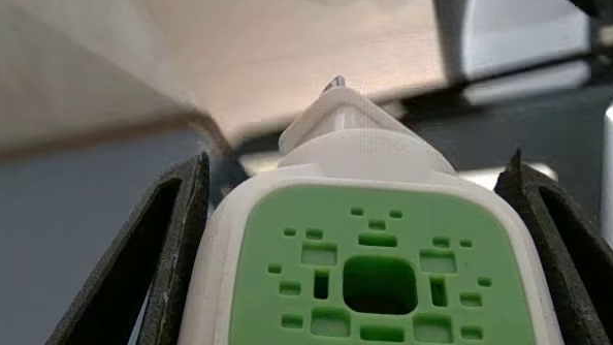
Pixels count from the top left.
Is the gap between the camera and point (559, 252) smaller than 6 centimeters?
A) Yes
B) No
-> B
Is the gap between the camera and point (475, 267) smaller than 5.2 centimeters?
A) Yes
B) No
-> B
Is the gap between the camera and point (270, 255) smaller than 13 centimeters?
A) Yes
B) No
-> A
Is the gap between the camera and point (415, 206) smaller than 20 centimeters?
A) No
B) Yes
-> B
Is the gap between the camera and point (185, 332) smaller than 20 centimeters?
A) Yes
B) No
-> A
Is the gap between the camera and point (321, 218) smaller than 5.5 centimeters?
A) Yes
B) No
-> B
